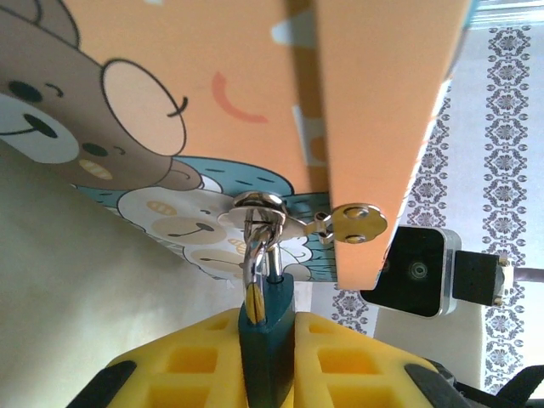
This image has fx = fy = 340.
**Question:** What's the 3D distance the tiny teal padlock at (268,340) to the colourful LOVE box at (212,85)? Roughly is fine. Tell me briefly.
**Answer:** About 5 cm apart.

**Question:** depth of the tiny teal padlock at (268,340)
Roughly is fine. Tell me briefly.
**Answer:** Depth: 7 cm.

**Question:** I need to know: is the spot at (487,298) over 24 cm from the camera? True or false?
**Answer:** false

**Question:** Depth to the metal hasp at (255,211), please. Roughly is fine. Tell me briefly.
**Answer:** Around 7 cm.

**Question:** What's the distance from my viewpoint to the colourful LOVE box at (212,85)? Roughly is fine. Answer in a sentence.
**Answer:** It's roughly 4 cm from the lens.

